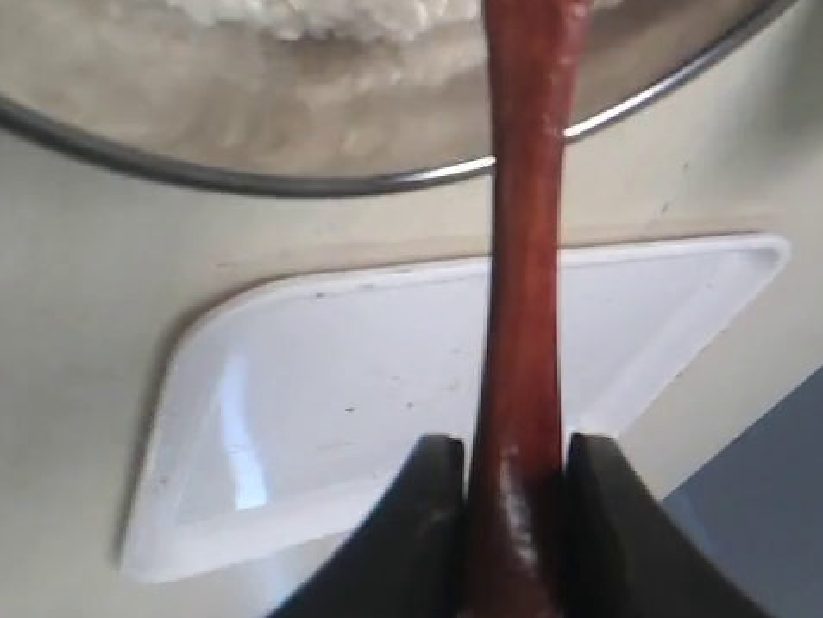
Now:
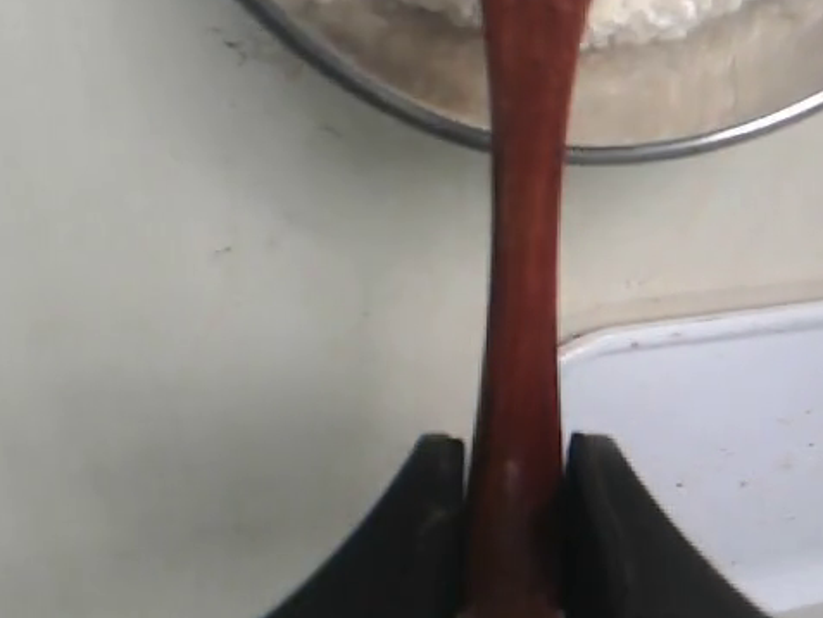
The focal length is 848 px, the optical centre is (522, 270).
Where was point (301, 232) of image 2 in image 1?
out of view
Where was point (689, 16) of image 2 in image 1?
[420, 20]
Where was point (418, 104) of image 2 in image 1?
[79, 129]
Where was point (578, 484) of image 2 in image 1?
on the gripper
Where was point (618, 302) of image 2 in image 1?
[306, 249]
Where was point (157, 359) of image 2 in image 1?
out of view
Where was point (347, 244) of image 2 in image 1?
out of view
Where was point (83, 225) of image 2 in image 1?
out of view
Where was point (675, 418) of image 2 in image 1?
[353, 354]
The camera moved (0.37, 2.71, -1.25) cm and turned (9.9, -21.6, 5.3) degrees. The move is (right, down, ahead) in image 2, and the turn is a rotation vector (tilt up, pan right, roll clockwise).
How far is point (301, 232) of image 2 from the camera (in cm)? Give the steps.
In image 1: out of view, so can't triangulate
Depth ≈ 20.2 cm
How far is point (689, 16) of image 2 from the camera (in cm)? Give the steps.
In image 1: (420, 20)
Lens distortion: small
With the camera's turn undone = (420, 20) rotated by (-9.9, 21.6, -5.3) degrees = (727, 166)
Disparity in y = 166 - 16 = 150 px
Pixels from centre = 166 - 270 = -104 px
Depth = (focal length * move down - pixels from centre * move ahead) / disparity = (848 * 2.71 - (-104) * (-1.25)) / 150 = (2298.08 - 130) / 150 = 2168.08 / 150 = 14.5 cm
